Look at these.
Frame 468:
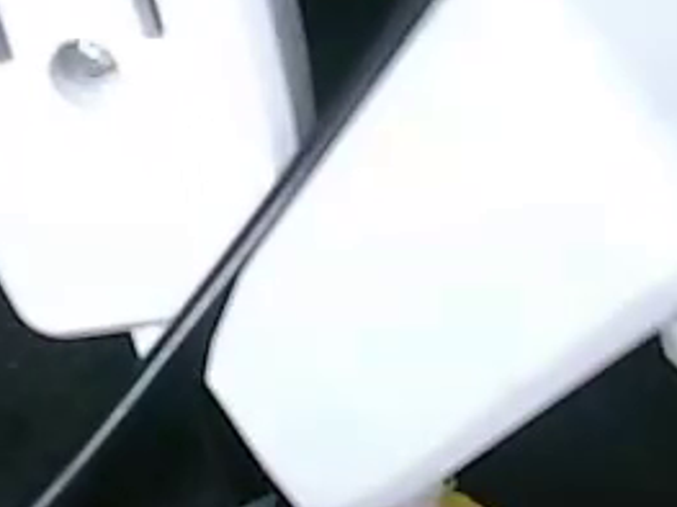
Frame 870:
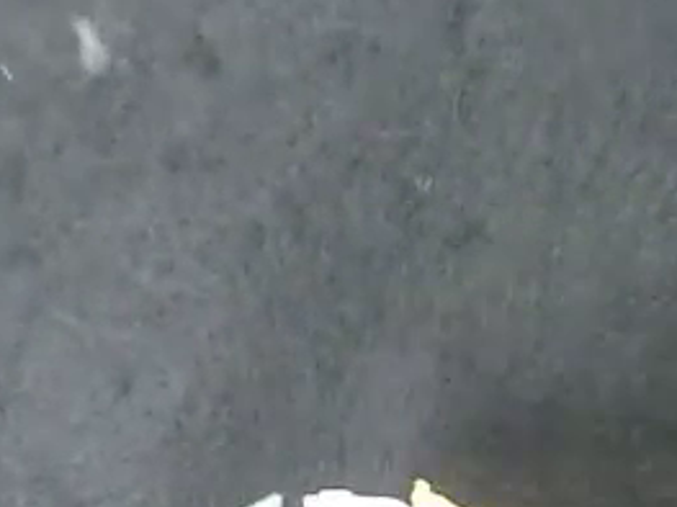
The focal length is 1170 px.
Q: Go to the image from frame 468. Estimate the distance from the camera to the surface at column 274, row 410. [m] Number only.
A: 0.104
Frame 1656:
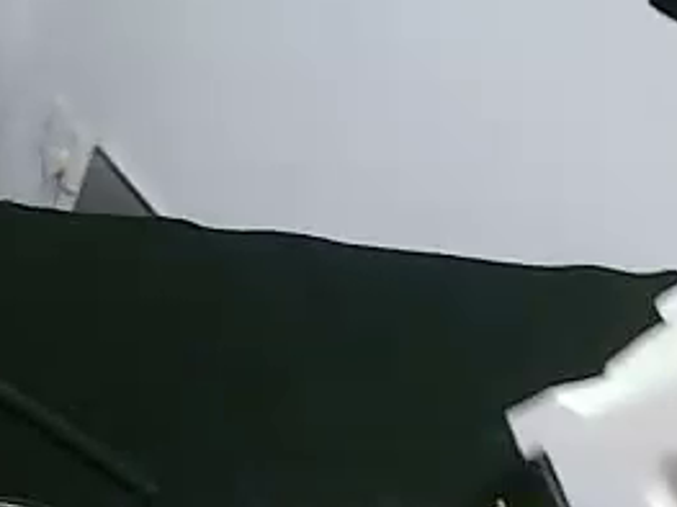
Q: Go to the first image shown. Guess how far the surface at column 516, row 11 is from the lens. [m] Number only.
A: 0.086
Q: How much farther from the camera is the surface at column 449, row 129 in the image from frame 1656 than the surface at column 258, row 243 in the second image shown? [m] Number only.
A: 0.794
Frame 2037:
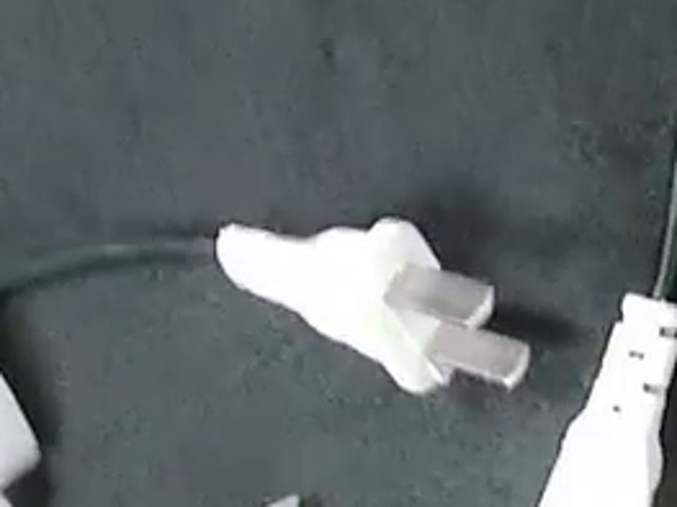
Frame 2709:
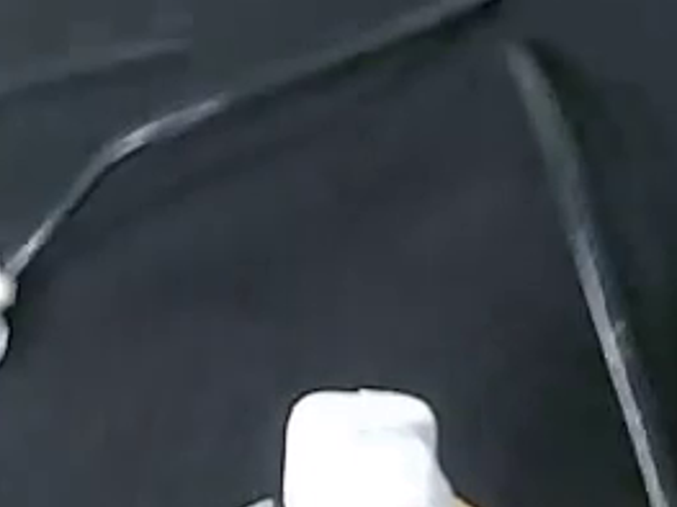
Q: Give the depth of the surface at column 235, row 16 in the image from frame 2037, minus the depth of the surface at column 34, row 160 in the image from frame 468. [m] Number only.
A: 0.061
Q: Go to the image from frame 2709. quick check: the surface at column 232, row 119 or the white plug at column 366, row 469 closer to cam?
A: white plug at column 366, row 469
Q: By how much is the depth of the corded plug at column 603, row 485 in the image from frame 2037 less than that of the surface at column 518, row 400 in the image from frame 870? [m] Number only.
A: 0.037
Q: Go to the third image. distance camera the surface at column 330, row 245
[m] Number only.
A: 0.586
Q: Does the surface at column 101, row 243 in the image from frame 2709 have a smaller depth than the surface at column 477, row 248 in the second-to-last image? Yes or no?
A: no
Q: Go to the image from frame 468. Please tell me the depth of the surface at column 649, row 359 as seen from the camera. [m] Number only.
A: 0.133
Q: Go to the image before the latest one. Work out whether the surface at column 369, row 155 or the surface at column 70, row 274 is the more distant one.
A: surface at column 70, row 274
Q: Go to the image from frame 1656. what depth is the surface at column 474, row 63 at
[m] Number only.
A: 0.949
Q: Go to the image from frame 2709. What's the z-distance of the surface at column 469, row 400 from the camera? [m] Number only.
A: 0.208
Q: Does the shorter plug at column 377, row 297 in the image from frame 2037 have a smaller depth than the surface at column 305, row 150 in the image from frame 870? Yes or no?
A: yes
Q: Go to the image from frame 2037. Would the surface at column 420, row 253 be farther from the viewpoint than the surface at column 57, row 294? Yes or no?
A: no
